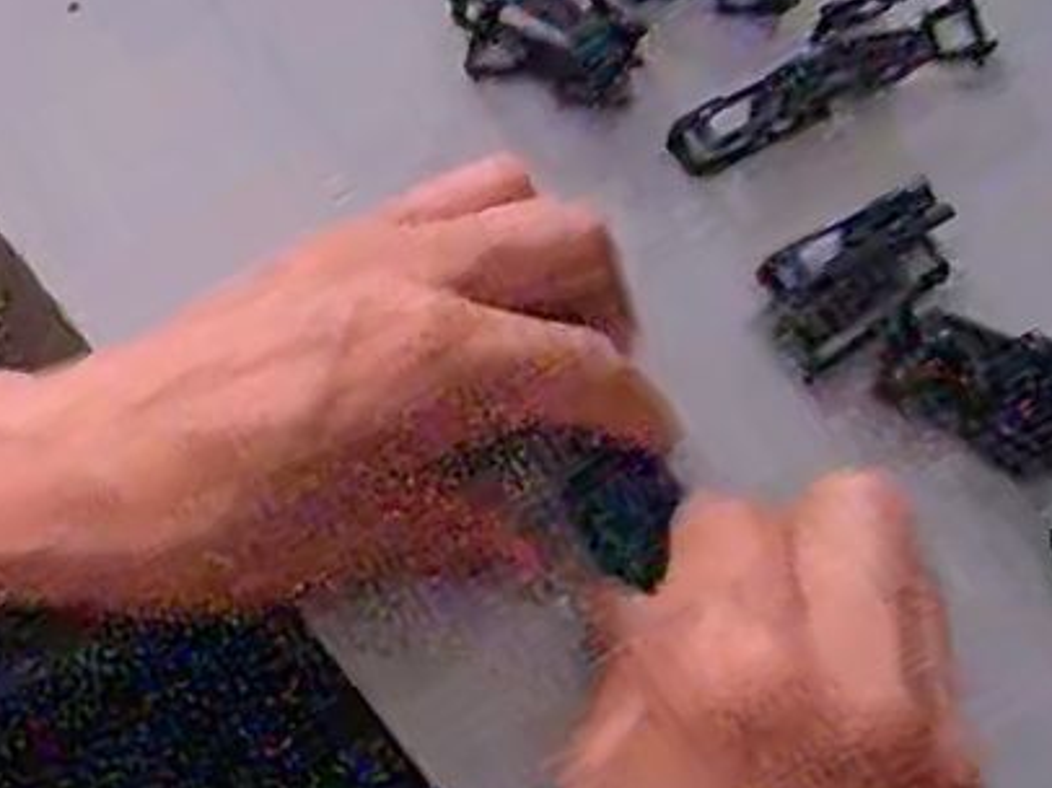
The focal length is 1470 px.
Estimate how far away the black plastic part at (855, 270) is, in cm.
33.0
